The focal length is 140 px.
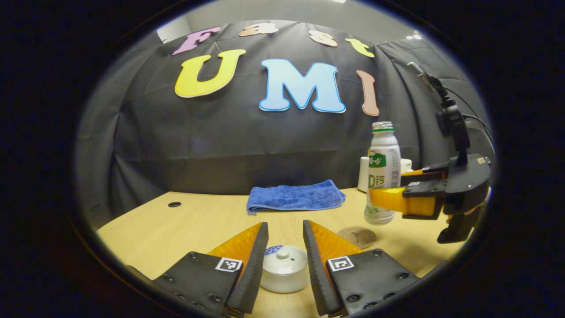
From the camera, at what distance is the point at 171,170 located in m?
0.50

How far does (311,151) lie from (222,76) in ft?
1.86

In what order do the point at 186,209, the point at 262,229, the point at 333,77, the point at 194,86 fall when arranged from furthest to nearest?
the point at 333,77
the point at 194,86
the point at 186,209
the point at 262,229

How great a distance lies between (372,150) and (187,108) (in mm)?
681

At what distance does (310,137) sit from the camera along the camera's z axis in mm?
592

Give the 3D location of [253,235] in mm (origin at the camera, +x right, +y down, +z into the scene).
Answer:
(-29, 74, 109)

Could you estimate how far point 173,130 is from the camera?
470 millimetres

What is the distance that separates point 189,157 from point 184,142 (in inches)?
3.09

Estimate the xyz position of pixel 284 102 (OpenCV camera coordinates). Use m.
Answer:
(-0.006, -0.286, 0.560)

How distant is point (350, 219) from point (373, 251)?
1.131 ft

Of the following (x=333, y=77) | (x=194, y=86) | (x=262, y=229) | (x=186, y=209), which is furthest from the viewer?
(x=333, y=77)

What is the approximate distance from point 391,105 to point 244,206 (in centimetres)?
102.5

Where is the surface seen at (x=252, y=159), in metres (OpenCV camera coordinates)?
(-0.135, -0.013, 0.570)

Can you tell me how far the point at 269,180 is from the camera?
59.6 centimetres

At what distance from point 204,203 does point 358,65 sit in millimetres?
1176

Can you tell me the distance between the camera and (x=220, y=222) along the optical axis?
0.35 metres

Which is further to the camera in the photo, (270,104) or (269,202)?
(270,104)

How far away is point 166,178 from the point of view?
505mm

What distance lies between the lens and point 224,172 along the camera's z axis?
56.0cm

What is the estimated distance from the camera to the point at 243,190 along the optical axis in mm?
587

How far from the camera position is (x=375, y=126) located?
199mm

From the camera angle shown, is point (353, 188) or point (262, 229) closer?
point (262, 229)
